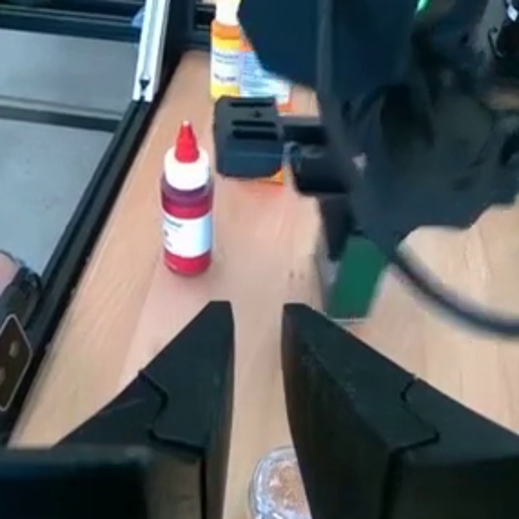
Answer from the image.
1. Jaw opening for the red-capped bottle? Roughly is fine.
3 centimeters
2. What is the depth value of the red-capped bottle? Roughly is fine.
38 centimeters
